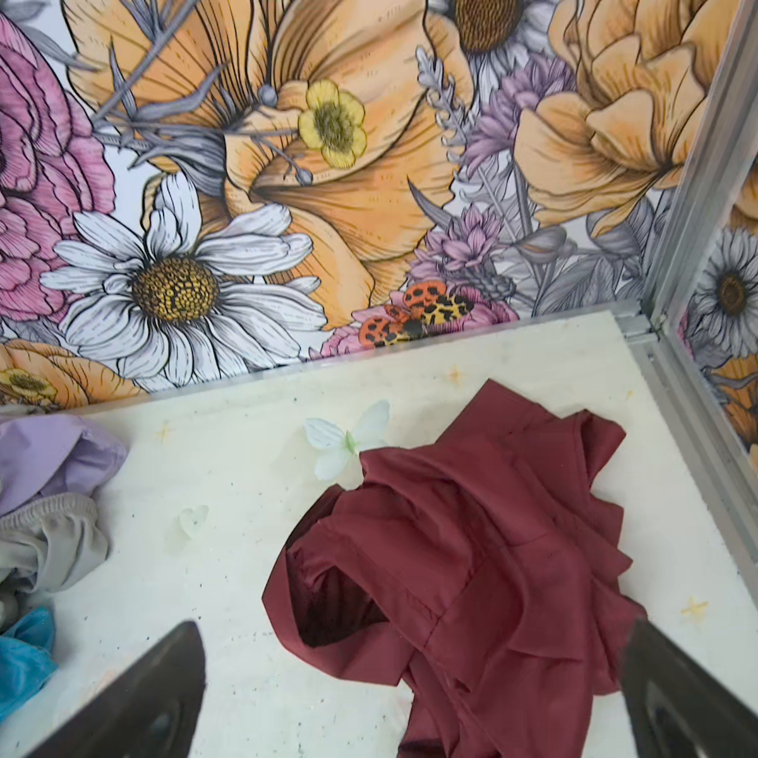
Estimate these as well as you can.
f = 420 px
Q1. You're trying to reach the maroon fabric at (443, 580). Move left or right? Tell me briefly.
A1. From what I can see, right.

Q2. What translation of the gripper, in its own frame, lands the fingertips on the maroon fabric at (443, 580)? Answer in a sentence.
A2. The gripper should go 24 mm to the right, 143 mm down and 143 mm forward.

